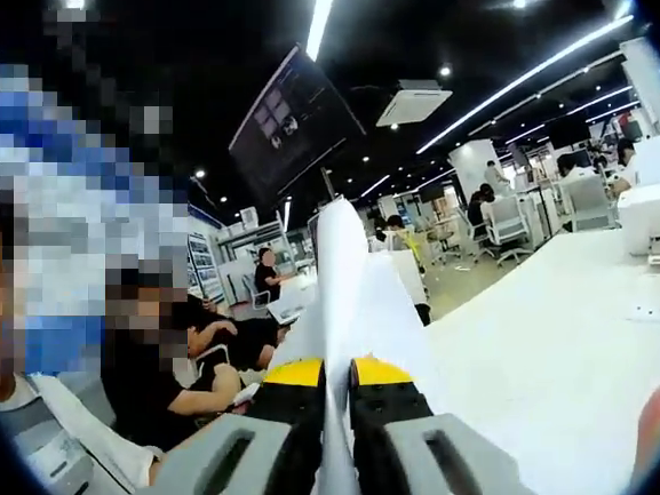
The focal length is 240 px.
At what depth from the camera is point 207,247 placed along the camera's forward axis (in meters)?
3.898

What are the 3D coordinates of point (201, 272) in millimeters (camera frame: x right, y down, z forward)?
(-1957, 377, 3298)

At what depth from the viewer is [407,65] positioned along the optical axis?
2.269 m

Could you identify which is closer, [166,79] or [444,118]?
[166,79]

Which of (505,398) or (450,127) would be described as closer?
(505,398)

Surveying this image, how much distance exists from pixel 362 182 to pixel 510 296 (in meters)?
5.347

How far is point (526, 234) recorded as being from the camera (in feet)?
7.630

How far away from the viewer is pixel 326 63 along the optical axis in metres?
2.060

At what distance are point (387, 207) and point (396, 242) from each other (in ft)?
9.273

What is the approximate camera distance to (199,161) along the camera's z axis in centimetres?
305.7

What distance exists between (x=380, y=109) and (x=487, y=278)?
106.12 inches

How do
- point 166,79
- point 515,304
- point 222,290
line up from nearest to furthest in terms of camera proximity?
1. point 515,304
2. point 166,79
3. point 222,290

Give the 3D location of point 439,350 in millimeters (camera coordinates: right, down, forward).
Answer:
(219, 206, 415)

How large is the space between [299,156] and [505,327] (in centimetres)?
73.6

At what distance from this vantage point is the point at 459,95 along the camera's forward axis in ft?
9.888

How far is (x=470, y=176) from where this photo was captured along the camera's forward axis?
17.686 ft

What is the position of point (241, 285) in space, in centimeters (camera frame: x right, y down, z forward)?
(-155.7, 66.2, 402.2)

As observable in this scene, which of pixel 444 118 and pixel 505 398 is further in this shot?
pixel 444 118

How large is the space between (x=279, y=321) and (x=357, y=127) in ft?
1.751

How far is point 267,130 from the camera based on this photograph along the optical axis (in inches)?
29.80

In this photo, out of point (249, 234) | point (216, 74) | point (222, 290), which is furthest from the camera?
point (249, 234)

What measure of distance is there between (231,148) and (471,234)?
351.2cm

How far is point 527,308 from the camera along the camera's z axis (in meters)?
0.386
